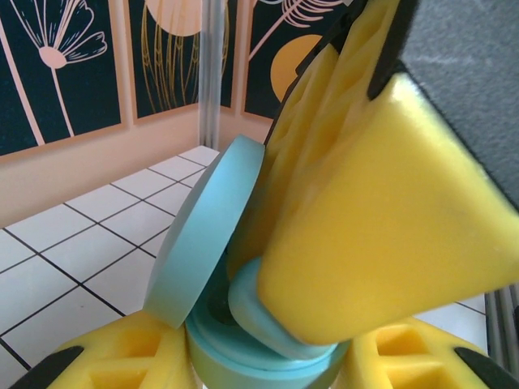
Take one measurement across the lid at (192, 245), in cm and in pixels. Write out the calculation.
Real span: about 4.3 cm
Edges: (155, 316), (250, 139)
Span in pixels = sqrt((250 - 155)^2 + (316 - 139)^2) = 201 px
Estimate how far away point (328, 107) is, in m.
0.060
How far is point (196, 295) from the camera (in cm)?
6.1
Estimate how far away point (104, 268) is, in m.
0.464
